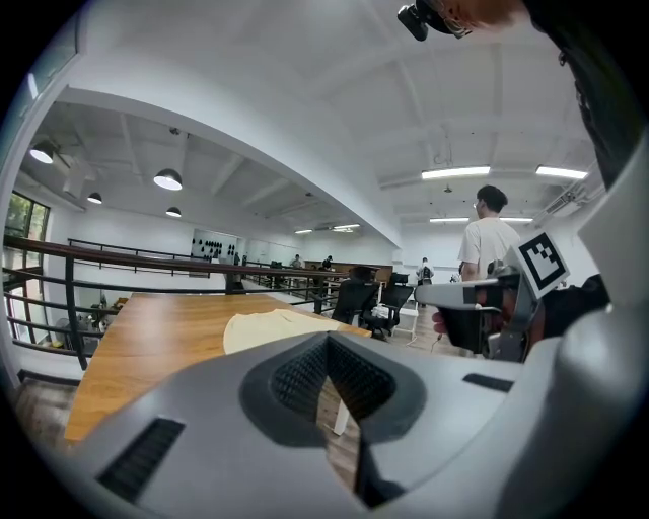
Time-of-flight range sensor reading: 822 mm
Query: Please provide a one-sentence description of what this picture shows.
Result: A fisheye view from a gripper shows a wooden table with a pale, flat item on it in a bright, white-walled indoor space with dark railings, office chairs and several people.
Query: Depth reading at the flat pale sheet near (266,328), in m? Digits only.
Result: 0.59
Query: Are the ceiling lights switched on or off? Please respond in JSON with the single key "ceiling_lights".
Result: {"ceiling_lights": "on"}
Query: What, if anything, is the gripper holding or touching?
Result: The gripper does not appear to be holding anything.
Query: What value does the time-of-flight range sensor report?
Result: The time-of-flight range sensor reports 822 mm.
